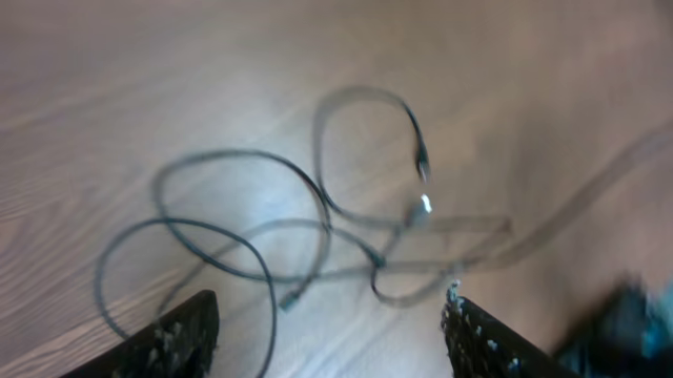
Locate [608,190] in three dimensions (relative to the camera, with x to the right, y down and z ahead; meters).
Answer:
(0.456, 0.002, 0.570)

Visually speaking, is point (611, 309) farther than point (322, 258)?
Yes

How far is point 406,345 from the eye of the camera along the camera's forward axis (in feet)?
1.432

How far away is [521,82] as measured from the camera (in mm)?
548

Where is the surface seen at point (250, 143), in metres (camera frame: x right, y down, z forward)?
(-0.106, -0.056, 0.416)

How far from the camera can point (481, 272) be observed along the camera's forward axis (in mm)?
481

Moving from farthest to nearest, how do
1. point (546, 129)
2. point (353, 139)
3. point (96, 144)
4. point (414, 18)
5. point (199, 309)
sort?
point (546, 129)
point (414, 18)
point (353, 139)
point (96, 144)
point (199, 309)

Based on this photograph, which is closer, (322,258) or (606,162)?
(322,258)

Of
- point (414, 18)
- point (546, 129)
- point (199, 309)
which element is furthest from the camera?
point (546, 129)

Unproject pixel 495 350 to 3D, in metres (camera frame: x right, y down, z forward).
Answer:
(0.032, 0.032, 0.068)

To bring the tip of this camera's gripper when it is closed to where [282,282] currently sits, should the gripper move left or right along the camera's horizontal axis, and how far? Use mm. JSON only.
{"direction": "left", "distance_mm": 64}

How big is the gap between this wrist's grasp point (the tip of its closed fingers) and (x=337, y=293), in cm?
33.9

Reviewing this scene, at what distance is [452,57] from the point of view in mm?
517

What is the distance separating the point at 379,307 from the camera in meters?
0.434

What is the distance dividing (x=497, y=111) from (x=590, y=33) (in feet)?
0.900

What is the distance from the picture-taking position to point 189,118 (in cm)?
40.1

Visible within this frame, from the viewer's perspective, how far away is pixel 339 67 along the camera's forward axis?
463mm

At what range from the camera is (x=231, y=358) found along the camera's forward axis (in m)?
0.379

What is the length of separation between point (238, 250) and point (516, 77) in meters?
0.500

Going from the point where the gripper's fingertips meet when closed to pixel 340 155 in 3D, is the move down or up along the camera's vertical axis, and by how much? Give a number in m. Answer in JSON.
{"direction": "up", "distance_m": 0.077}

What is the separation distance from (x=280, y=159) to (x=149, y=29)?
21.6 centimetres

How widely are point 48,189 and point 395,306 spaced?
0.415 metres

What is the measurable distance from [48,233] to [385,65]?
0.447 metres

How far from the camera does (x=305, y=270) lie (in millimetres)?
414

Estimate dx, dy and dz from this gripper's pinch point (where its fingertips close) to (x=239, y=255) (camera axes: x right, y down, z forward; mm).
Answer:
(-113, 43, 301)

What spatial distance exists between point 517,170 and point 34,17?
0.647 metres

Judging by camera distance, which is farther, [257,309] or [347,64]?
[347,64]
